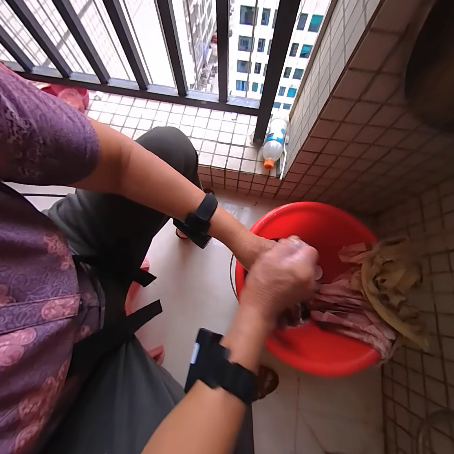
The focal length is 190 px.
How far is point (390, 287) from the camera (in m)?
0.35
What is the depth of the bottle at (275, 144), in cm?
64.2
